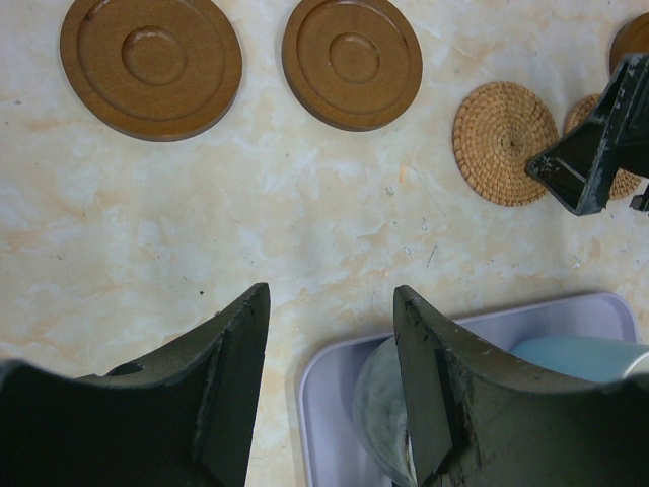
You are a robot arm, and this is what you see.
To line up with the round brown coaster located at (503, 126), the gripper must shift right.
In this image, the woven coaster located at (625, 185) sits on the gripper's right.
The gripper's remaining advance to be level with the woven coaster located at (625, 185) is 20 cm.
Relative to the jaws, the side-to-side position of the smooth brown disc located at (152, 65) is 12 cm to the left.
Moving straight along its axis, the tool tip reaches the level of the round brown coaster located at (503, 126) after 21 cm.
In the pointing direction, the distance still to close between the jaws and the smooth brown disc located at (152, 65) is 17 cm.
